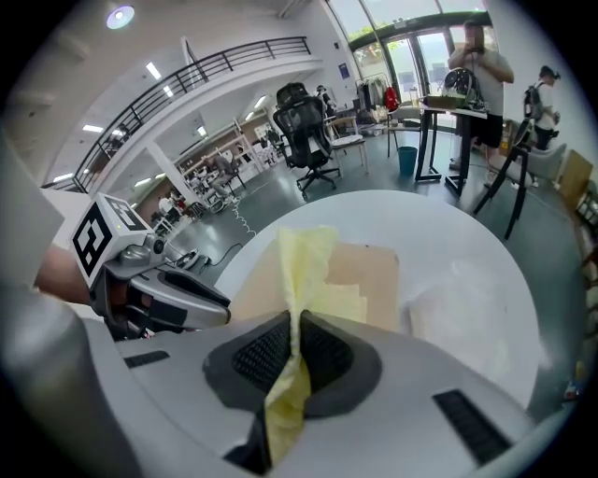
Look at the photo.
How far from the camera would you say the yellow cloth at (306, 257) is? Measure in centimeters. approximately 10.9 cm
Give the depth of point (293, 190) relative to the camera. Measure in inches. approximately 78.1 in
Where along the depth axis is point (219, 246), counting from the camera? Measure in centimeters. approximately 174.9 cm
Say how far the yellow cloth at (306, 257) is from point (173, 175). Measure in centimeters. approximately 427.9 cm
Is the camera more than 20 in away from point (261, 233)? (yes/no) no
